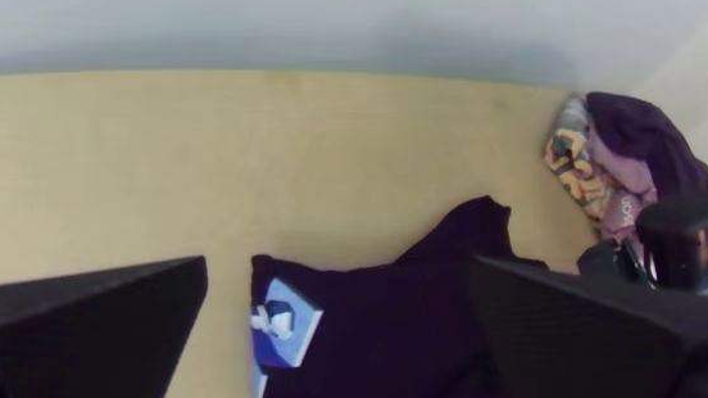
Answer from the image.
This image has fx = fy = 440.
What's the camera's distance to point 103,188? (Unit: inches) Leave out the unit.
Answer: 14.7
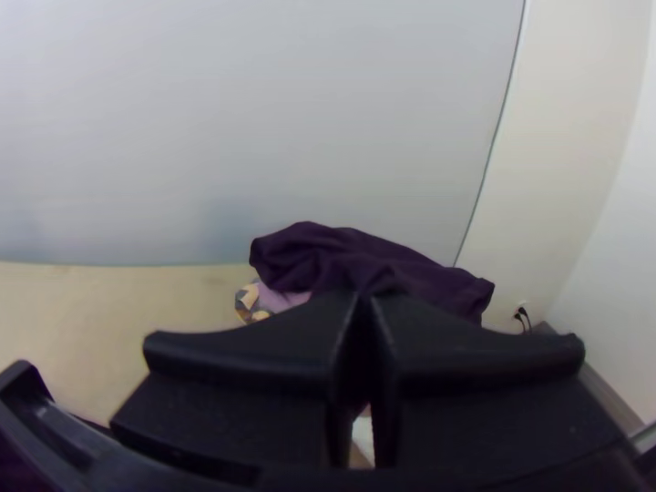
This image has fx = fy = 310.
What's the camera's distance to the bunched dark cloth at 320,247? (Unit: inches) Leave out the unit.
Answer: 12.3
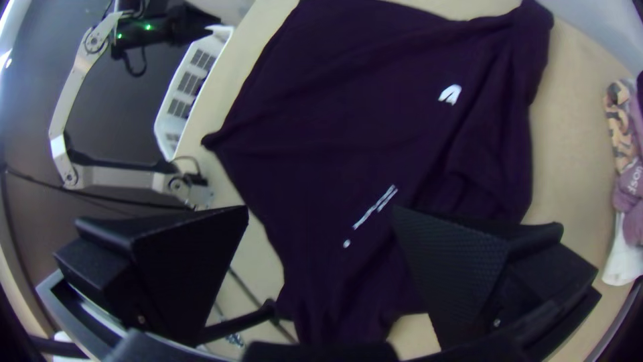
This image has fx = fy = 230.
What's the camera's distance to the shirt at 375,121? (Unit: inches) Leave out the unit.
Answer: 13.2
